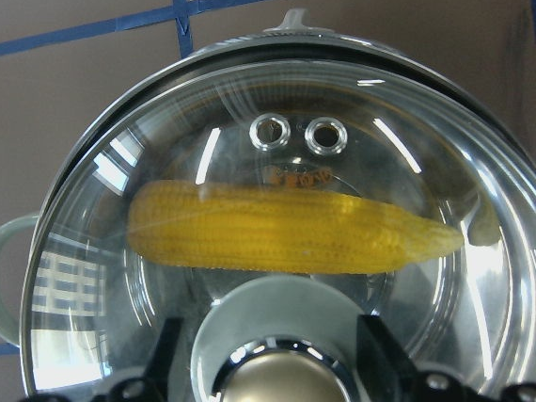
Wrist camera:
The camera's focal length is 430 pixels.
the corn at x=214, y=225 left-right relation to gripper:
left
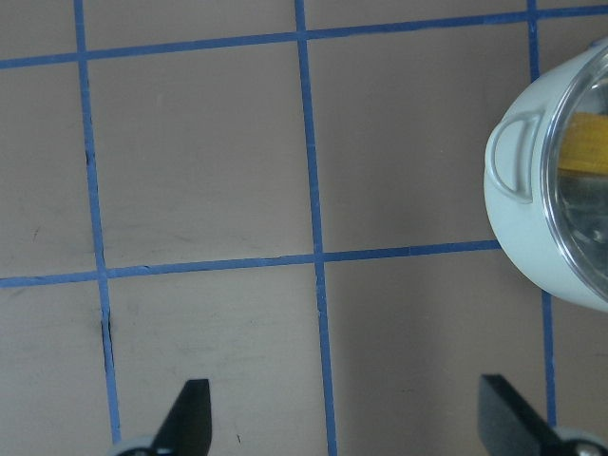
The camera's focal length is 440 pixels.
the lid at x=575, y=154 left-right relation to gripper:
right
